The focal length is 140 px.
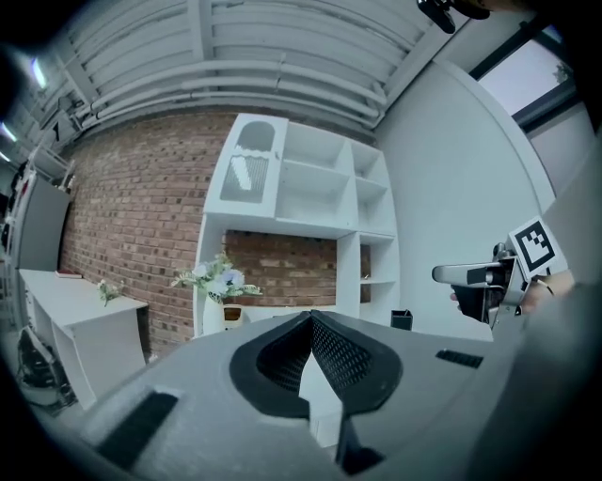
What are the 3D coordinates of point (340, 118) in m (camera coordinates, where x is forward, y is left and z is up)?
(1.239, -0.408, 1.331)

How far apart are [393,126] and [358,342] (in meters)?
1.781

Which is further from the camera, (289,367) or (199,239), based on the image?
(199,239)

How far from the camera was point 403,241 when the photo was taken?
3.356 feet

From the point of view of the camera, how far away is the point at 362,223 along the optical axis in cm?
96.8

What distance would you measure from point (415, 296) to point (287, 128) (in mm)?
1440

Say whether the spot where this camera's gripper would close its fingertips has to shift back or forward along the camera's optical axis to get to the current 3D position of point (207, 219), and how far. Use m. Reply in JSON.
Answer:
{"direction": "forward", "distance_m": 0.410}

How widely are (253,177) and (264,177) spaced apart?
0.167 feet

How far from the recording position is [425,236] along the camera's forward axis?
0.830m

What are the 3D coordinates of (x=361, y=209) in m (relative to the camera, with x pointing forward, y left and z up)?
(0.987, -0.427, 0.234)

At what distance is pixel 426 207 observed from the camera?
0.825 meters

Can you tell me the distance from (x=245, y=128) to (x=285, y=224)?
0.583 meters

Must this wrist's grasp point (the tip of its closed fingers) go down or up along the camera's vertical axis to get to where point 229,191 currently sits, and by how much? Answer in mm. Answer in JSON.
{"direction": "up", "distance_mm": 265}

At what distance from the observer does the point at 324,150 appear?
2.938 ft

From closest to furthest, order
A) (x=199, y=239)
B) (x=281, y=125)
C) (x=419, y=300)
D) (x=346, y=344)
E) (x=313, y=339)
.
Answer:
(x=346, y=344)
(x=313, y=339)
(x=199, y=239)
(x=281, y=125)
(x=419, y=300)

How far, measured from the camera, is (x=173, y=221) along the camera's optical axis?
723mm

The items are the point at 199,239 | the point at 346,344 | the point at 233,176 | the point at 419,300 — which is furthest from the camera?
the point at 419,300

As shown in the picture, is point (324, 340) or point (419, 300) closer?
point (324, 340)

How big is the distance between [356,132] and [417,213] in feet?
3.556

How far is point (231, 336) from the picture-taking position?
70mm

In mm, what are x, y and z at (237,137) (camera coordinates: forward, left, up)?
(589, 333, 524)

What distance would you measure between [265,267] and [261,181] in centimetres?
48.5

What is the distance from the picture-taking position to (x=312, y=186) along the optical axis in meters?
0.856

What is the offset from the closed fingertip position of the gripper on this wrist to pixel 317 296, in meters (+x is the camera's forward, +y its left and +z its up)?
(0.758, -0.081, -0.302)

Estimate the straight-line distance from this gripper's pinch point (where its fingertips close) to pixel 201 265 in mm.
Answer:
413

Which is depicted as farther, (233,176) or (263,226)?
(263,226)

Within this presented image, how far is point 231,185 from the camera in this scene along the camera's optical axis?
555mm
